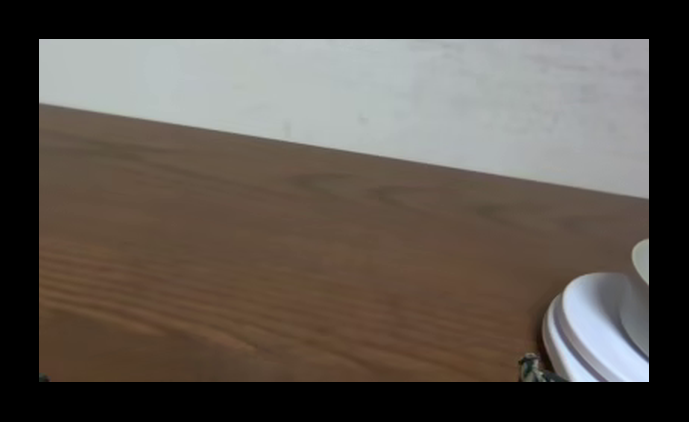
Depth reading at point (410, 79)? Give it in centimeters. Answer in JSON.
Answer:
{"estimate_cm": 57.4}
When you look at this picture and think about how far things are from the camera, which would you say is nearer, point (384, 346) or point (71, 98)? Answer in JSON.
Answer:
{"estimate": "point (384, 346)"}
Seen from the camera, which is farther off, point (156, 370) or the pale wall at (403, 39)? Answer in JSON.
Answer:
{"estimate": "pale wall at (403, 39)"}
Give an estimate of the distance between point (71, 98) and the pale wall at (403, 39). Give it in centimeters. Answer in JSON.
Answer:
{"estimate_cm": 40.7}
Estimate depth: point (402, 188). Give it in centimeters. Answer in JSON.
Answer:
{"estimate_cm": 55.1}
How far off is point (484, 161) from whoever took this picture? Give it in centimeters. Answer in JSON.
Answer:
{"estimate_cm": 62.5}
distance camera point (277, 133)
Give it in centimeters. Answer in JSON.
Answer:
{"estimate_cm": 60.7}
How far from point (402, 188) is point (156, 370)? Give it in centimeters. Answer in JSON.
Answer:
{"estimate_cm": 34.3}
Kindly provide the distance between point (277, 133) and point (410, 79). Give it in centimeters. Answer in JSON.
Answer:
{"estimate_cm": 16.8}
